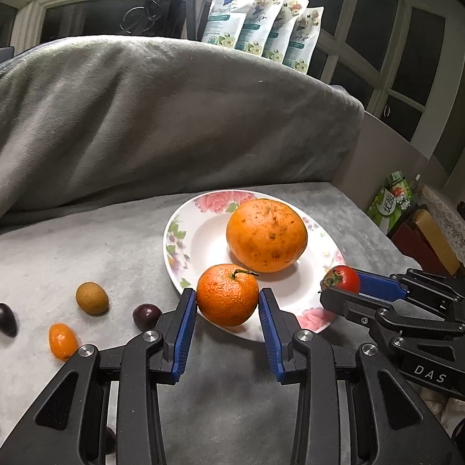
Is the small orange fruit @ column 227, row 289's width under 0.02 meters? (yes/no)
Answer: No.
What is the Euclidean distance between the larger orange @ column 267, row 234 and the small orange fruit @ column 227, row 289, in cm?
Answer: 7.7 centimeters.
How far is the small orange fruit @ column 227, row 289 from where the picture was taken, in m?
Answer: 0.111 meters.
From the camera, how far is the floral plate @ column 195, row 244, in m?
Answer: 0.203 meters.
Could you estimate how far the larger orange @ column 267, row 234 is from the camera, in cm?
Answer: 17.4 centimeters.
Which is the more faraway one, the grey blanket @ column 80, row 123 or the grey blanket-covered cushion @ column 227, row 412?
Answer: The grey blanket.
